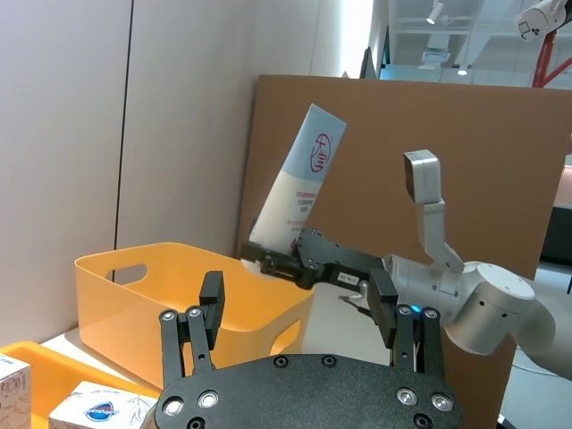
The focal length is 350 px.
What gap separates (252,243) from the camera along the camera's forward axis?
0.35 metres

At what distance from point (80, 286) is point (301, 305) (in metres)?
0.29

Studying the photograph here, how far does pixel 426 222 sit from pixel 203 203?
23.21 inches

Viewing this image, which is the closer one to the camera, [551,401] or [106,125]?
[106,125]

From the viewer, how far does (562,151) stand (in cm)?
70.5

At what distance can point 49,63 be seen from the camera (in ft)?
1.36

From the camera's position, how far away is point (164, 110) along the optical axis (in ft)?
2.06

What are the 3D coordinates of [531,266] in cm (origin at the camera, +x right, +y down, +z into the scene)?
(52.9, 10.8, 74.8)

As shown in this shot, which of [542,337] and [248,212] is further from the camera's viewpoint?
[248,212]

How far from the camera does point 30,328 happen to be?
458mm

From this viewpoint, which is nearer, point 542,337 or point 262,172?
point 542,337

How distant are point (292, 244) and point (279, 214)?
37 mm

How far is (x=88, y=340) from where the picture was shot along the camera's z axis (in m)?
0.47

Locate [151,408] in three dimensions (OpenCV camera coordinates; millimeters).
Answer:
(-94, 136, 245)

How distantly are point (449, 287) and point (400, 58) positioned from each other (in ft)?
14.19

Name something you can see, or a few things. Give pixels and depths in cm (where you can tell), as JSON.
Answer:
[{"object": "brown board", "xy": [483, 160], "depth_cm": 76.2}, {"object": "handle cut-out", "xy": [125, 273]}]

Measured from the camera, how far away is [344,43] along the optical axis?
1884mm

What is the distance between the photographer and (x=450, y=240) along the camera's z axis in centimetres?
80.3
